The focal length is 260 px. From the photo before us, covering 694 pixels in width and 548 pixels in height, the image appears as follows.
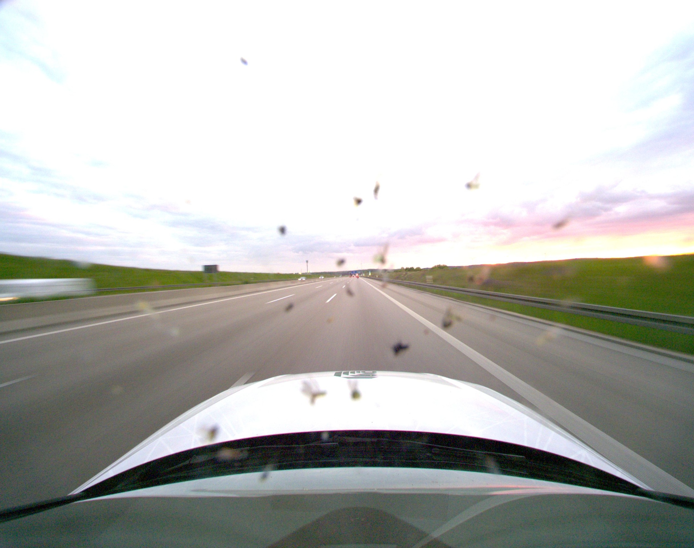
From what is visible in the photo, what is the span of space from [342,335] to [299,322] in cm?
263

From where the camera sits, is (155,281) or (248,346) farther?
(155,281)

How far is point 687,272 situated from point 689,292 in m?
1.19

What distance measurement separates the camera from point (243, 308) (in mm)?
12667

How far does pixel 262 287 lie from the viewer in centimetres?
2802

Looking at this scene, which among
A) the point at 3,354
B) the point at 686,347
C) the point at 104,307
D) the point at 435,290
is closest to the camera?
the point at 686,347

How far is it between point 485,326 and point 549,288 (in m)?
6.32

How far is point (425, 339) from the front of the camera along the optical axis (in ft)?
19.6

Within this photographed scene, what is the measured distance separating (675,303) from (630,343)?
314 centimetres

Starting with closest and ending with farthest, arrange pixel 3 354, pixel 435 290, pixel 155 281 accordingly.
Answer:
pixel 3 354
pixel 435 290
pixel 155 281

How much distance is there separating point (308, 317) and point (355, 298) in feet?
24.6

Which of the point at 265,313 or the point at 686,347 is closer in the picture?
the point at 686,347

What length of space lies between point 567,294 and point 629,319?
558 centimetres

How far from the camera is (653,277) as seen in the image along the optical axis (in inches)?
325

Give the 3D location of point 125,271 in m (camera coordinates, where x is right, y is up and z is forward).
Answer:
(-34.96, 0.11, 40.12)

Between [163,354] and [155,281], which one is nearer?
[163,354]

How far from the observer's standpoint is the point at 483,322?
310 inches

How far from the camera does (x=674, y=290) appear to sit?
23.2ft

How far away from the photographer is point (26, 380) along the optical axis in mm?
3982

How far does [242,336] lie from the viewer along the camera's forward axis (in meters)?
6.65

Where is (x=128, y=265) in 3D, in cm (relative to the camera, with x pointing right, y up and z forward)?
(-3644, 116, 4245)

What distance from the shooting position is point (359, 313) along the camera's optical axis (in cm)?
1016

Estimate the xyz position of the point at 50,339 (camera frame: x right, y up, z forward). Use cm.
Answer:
(-777, -170, 670)
